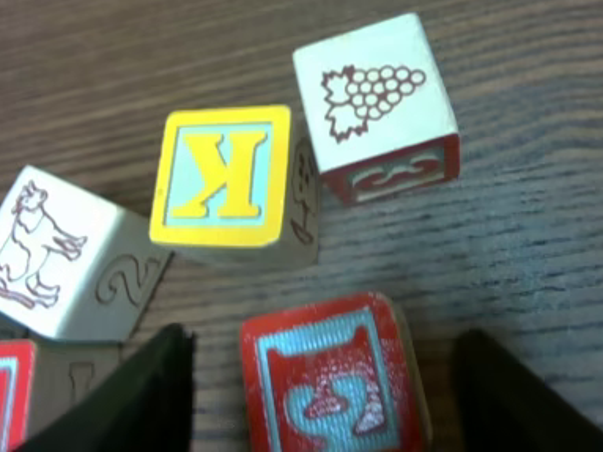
Is the white cube at pixel (65, 265) right of the gripper or left of it?

Left.

Ignoring left-right and up-down, how far ahead of the fingers along the gripper's axis is the red-faced cube at pixel (383, 129)?

2.7 cm.

Estimate the sideways and vertical offset of the red-faced cube at pixel (383, 129) from the gripper's line of sight.

Right 0.9 cm, up 3.4 cm.

What's the forward offset of the white cube at pixel (65, 265) from the fingertips along the tool axis?

1.8 cm.

Where does the white cube at pixel (65, 265) lie vertically with respect to the gripper's line of approach, according to the wrist camera?

Up 0.7 cm.

